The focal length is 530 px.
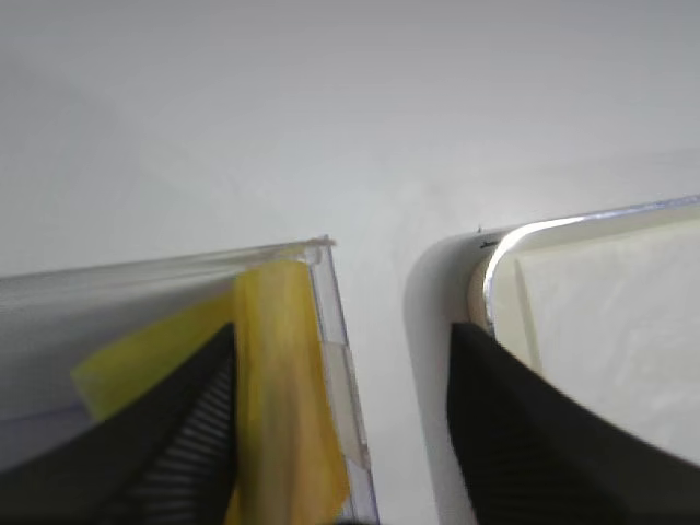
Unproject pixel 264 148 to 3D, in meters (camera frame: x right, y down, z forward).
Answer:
(-0.033, -0.033, 0.200)

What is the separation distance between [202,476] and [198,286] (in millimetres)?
110

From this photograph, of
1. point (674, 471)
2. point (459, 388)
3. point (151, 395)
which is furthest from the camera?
point (459, 388)

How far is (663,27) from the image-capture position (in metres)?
0.266

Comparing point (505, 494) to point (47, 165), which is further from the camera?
point (47, 165)

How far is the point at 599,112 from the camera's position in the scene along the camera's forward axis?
0.249 meters

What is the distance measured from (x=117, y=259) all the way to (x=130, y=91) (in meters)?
0.059

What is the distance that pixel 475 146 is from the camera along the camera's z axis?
0.746 feet

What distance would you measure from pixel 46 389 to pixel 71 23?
0.400ft

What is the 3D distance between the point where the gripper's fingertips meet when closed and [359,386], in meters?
0.087

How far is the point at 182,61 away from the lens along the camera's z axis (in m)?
0.194

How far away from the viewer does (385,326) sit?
209 millimetres

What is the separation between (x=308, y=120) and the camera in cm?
20.6

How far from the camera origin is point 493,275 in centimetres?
22.4

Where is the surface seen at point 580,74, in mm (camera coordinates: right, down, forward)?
(105, -75, 247)

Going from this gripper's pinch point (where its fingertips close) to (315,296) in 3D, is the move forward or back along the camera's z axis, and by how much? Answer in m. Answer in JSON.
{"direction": "forward", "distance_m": 0.079}

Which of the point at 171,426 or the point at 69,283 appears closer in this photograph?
the point at 171,426

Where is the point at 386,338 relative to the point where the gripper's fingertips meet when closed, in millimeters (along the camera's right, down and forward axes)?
(13, 11, 87)

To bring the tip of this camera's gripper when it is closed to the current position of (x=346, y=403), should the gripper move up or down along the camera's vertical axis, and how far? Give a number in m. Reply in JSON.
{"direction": "down", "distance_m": 0.034}

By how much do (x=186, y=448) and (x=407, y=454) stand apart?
148 mm

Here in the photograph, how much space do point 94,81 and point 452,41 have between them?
14.1 centimetres

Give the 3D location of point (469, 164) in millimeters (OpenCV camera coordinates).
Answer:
(50, -31, 226)

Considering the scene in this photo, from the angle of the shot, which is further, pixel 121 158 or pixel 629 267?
pixel 629 267

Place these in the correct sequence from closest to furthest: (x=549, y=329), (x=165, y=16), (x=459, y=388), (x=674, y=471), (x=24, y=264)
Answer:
(x=674, y=471)
(x=459, y=388)
(x=24, y=264)
(x=165, y=16)
(x=549, y=329)

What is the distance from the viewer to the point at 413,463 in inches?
8.17

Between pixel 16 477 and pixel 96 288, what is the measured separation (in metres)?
0.127

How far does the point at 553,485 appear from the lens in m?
0.066
